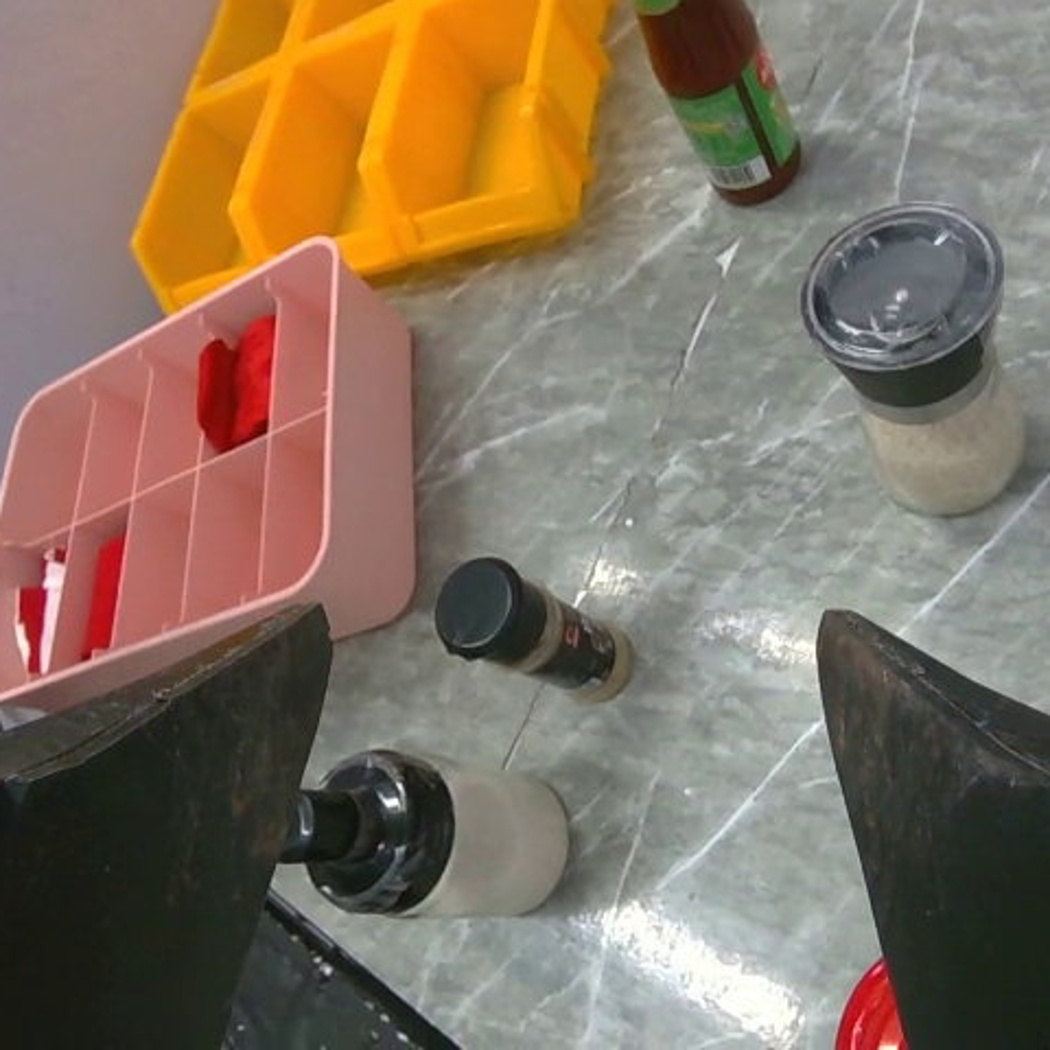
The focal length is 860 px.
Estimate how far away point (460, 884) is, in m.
0.33
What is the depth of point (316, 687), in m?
0.14
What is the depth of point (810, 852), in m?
0.35
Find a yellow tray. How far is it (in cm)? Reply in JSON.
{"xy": [410, 130], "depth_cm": 55.5}
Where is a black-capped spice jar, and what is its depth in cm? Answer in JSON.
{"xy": [497, 617], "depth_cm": 32.8}
